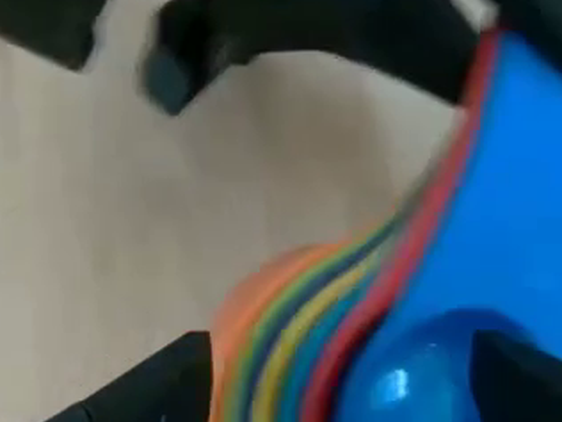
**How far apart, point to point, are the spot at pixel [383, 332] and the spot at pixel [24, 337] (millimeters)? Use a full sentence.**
A straight line from the spot at pixel [383, 332] to the spot at pixel [24, 337] would be 150 millimeters long.

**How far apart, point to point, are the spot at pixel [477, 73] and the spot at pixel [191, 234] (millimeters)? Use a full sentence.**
A straight line from the spot at pixel [477, 73] to the spot at pixel [191, 234] would be 117 millimeters long.

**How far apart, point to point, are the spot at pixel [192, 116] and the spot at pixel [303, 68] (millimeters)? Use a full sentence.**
A straight line from the spot at pixel [192, 116] to the spot at pixel [303, 68] would be 46 millimeters long.

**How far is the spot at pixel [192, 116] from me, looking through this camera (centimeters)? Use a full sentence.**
The range from the camera to the spot at pixel [192, 116] is 22.2 centimeters.

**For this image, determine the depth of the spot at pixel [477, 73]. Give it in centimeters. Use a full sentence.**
In this image, the depth of the spot at pixel [477, 73] is roughly 12.8 centimeters.

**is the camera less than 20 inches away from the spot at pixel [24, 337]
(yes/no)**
Yes

